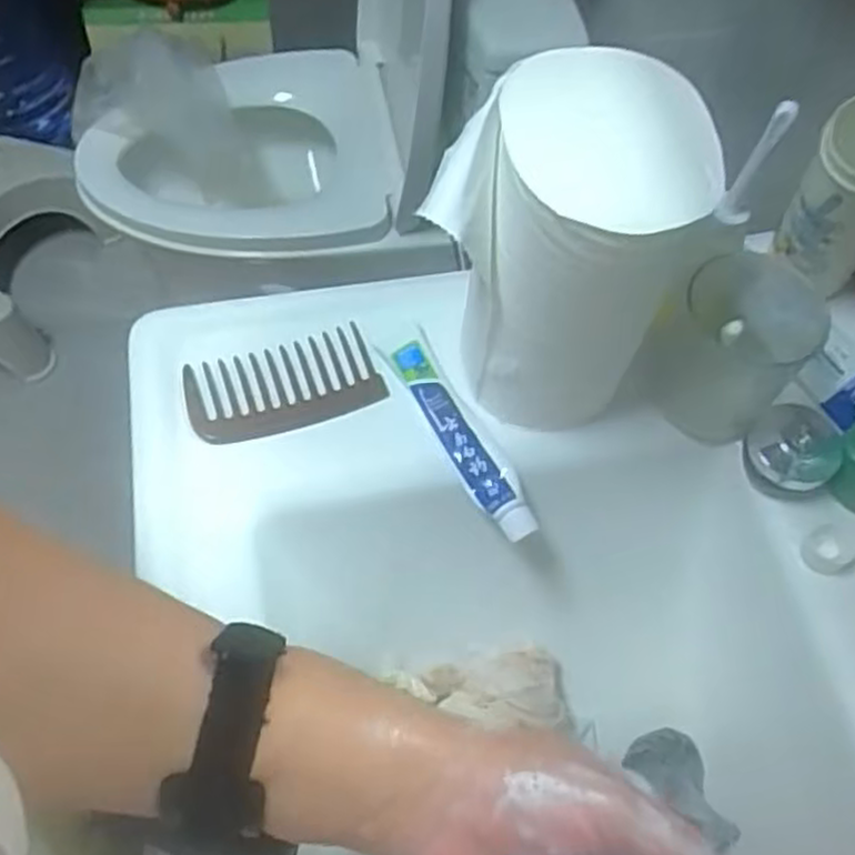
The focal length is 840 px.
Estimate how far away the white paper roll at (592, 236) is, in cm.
45.9
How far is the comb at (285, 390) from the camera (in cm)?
52.9
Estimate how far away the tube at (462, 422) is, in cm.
51.2
